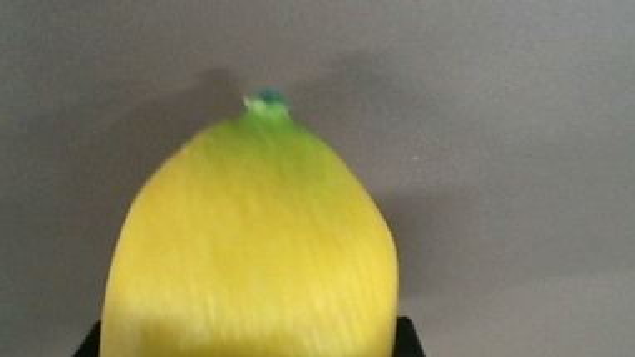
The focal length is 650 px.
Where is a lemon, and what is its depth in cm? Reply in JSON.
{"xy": [250, 317], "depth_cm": 11.7}
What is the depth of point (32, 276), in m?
0.18
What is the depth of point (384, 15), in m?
0.15
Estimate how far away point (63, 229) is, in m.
0.18
